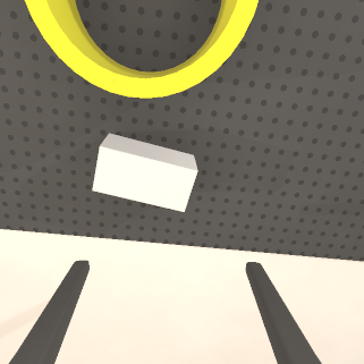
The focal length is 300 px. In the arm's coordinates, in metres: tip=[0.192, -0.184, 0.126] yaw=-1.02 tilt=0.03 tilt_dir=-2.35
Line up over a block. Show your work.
Block: at (144, 173)
Going straight down, the gripper lands at: (167, 210)
Error right in the image ≈ -0.014 m
Error up in the image ≈ 0.039 m
Image right, in the arm's axes = (cos(yaw), sin(yaw)) = (cos(-1.02), sin(-1.02)) = (0.523, -0.852)
Image up, in the arm's axes = (-sin(yaw), cos(yaw)) = (0.852, 0.523)
Move = error right × image right + error up × image up = -0.014 × (0.523, -0.852) + 0.039 × (0.852, 0.523) = (0.026, 0.032) m
Goal = tip + move = (0.192, -0.184) + (0.026, 0.032) = (0.218, -0.152) m
Length of the move = √(0.026² + 0.032²) = 0.041 m
Lined up before moving (within 0.02 m)? 0.041 ≥ 0.02, so no
